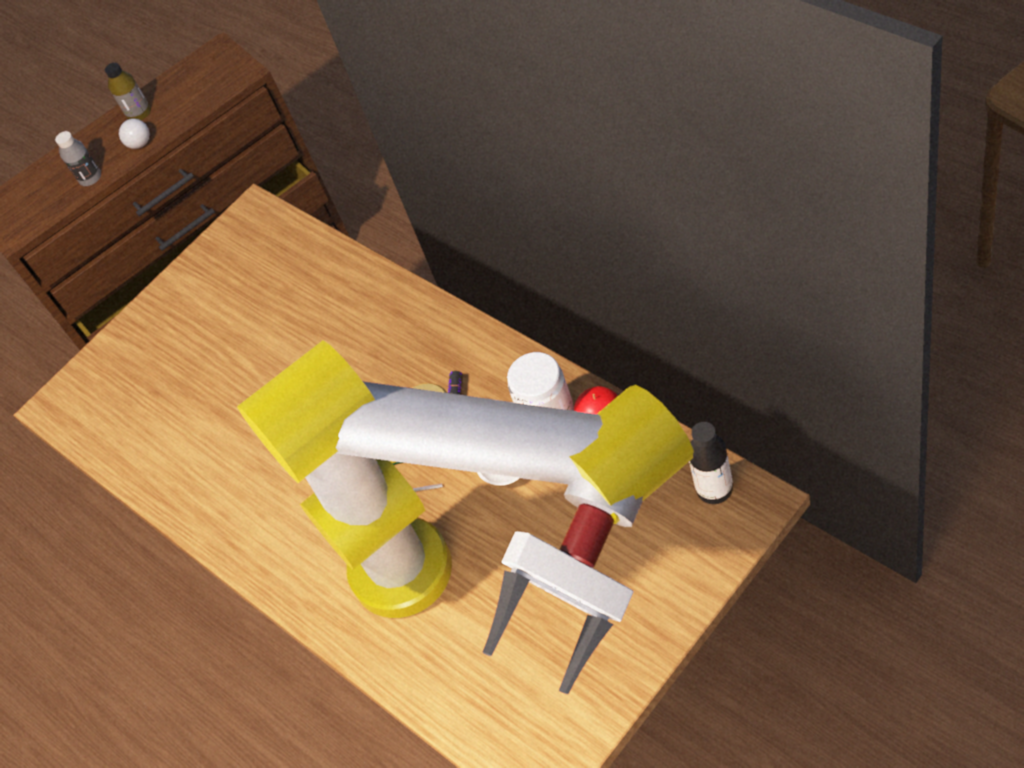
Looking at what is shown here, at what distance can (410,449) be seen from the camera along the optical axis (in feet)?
5.04

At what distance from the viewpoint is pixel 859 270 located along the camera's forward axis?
189.6 cm

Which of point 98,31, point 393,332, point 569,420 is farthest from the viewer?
point 98,31

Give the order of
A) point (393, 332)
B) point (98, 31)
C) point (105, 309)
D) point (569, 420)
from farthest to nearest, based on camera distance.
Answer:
1. point (98, 31)
2. point (105, 309)
3. point (393, 332)
4. point (569, 420)

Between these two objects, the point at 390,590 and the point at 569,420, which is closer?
the point at 569,420

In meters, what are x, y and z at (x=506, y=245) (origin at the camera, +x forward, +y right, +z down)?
(2.603, -0.010, -0.253)

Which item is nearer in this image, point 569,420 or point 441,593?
point 569,420

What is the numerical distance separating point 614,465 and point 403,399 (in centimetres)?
23.9

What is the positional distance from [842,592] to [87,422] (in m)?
1.33

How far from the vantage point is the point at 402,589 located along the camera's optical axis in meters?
1.89

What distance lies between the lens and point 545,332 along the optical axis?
9.159ft

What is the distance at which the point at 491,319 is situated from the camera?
7.064 feet

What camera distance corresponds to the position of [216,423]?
2.16m

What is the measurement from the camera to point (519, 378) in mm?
1930

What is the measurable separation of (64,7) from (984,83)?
8.218 ft

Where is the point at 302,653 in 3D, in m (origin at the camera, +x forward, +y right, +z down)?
(2.708, -0.399, 0.513)

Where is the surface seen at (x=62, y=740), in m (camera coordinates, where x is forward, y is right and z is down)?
(2.715, -0.858, 0.680)

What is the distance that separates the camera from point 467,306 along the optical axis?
7.144 feet

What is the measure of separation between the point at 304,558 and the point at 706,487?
569mm

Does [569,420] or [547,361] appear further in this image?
[547,361]

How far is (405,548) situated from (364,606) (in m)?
0.13

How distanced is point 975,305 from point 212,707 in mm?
1674

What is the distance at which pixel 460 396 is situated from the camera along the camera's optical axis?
156.2cm
